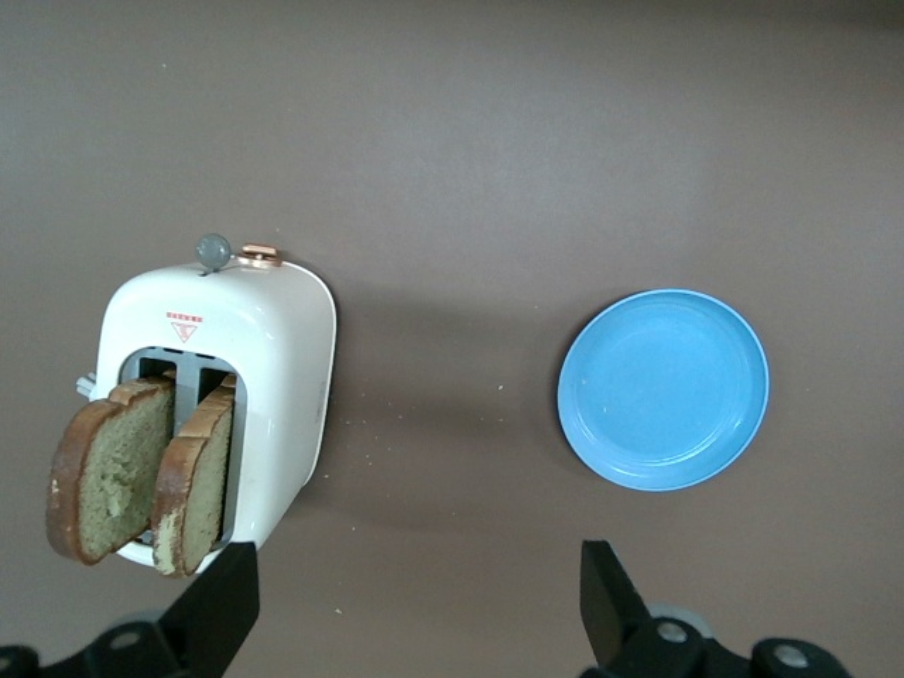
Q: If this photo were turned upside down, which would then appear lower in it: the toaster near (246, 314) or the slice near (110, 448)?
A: the toaster
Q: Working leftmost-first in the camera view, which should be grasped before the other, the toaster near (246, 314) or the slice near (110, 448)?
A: the slice
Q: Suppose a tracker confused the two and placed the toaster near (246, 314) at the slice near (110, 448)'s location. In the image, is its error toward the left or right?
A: left
